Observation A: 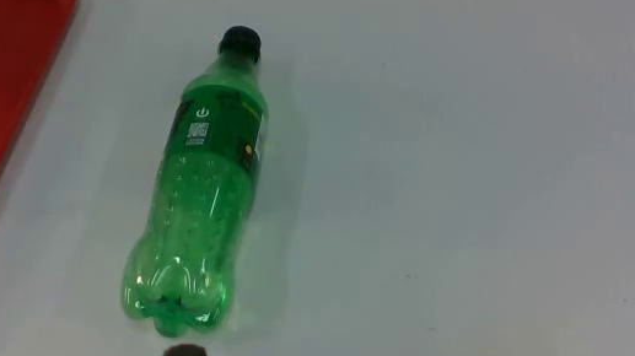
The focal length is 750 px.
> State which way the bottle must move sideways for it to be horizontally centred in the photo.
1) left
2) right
2
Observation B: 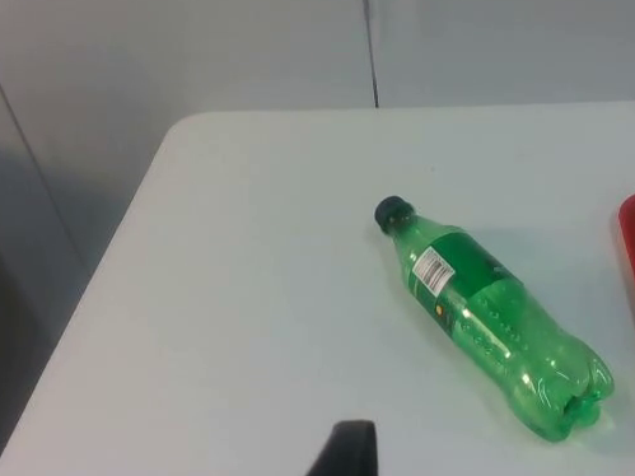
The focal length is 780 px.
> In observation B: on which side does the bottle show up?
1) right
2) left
1
